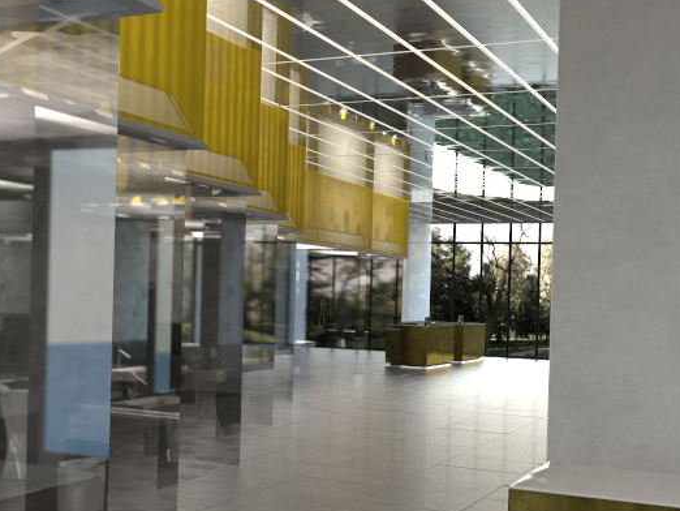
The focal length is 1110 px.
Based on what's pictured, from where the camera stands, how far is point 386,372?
37713 millimetres

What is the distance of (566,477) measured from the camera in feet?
28.7

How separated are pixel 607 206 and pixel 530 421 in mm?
13547

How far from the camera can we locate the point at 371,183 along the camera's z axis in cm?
3452

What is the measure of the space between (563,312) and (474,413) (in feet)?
46.6

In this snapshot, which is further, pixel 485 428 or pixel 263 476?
pixel 485 428

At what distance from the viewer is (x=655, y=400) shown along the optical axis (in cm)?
1087

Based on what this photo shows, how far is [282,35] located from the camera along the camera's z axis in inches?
593

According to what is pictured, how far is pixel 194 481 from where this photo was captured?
1422 centimetres

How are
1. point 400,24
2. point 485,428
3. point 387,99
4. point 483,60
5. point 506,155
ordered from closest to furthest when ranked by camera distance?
point 400,24 → point 483,60 → point 387,99 → point 485,428 → point 506,155

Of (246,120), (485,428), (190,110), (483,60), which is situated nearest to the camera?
(190,110)

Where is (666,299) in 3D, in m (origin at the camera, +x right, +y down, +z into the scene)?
(2.88, 0.41, 10.88)

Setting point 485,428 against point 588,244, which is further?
point 485,428

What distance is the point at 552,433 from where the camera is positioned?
1115cm

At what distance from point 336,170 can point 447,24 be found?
670 inches

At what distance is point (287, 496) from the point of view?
13.6 metres

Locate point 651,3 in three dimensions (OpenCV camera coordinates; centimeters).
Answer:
(277, -229, 1105)

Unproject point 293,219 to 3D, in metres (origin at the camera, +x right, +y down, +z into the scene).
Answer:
(-1.09, -0.81, 25.65)

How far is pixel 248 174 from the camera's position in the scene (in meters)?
15.7

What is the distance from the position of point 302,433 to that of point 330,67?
6.62 m

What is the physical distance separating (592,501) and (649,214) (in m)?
3.76

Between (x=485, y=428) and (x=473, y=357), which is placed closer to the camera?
(x=485, y=428)

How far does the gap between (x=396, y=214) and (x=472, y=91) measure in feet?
65.8
